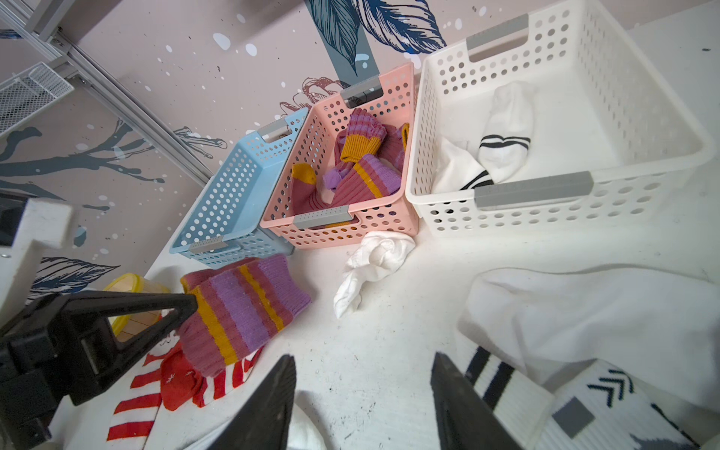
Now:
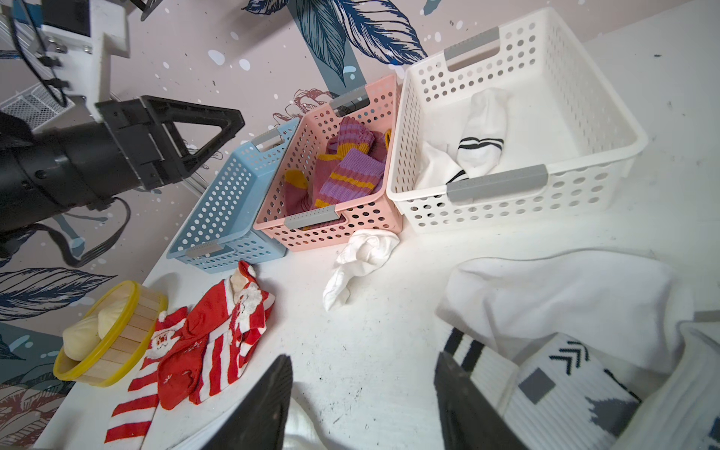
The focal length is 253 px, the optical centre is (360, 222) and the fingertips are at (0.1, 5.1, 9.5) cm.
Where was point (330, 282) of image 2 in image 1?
[342, 288]
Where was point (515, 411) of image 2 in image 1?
[549, 445]
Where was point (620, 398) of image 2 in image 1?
[671, 439]
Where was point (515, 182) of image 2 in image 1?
[552, 190]
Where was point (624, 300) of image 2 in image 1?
[673, 326]
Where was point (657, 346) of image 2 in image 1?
[713, 380]
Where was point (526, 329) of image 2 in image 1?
[559, 351]
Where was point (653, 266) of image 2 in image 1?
[706, 290]
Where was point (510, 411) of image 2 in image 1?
[542, 444]
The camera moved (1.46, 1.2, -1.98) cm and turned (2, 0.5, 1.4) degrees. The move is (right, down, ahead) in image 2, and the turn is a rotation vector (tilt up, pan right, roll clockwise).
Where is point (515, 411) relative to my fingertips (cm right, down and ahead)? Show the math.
In image 1: (549, 445)
Lens distortion: small
Without the rotation = (549, 445) rotated by (-2, -0.5, -1.4) degrees = (557, 455)
Disparity in y = 455 - 411 = 44 px
Pixels from centre = 455 - 222 = 233 px
Depth = (focal length * move down - pixels from centre * move ahead) / disparity = (253 * 1.2 - 233 * (-1.98)) / 44 = (303.6 - (-461.34)) / 44 = 764.94 / 44 = 17.4 cm
Right of the camera ~ 10.7 cm
Down from the camera ~ 12.2 cm
Offset = (right, down, depth) - fingertips = (10.7, 12.2, 17.4) - (0.1, 5.1, 9.5) = (10.6, 7.1, 7.9) cm
If I closed now, would that point be between the fingertips? no
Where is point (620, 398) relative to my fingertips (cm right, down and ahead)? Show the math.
In image 1: (671, 439)
Lens distortion: small
Without the rotation = (671, 439) rotated by (-2, -0.5, -1.4) degrees = (680, 444)
Disparity in x = 680 - 620 = 60 px
Pixels from centre = 680 - 360 = 320 px
Depth = (focal length * move right - pixels from centre * move ahead) / disparity = (253 * 1.46 - 320 * (-1.98)) / 60 = (369.38 - (-633.6)) / 60 = 1002.98 / 60 = 16.7 cm
Right of the camera ~ 17.2 cm
Down from the camera ~ 10.9 cm
Offset = (right, down, depth) - fingertips = (17.2, 10.9, 16.7) - (0.1, 5.1, 9.5) = (17.1, 5.8, 7.2) cm
If I closed now, would that point be between the fingertips? no
